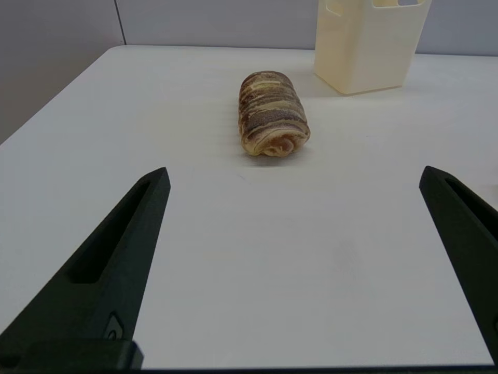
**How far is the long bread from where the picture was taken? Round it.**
The depth is 32 cm.

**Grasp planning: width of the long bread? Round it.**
Just about 7 cm.

